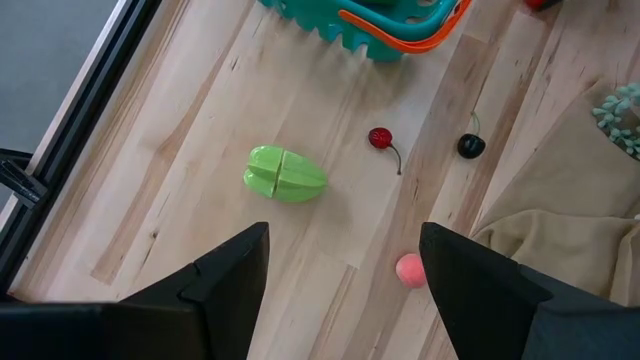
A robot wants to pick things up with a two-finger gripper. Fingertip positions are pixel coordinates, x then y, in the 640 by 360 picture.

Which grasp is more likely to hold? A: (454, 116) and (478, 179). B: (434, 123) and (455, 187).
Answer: A

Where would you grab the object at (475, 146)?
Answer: [[456, 127], [477, 168]]

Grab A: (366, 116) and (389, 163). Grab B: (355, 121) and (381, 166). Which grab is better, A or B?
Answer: A

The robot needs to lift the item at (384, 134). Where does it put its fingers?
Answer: [[361, 126], [397, 151]]

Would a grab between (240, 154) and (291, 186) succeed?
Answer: No

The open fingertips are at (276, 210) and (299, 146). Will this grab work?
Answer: Yes

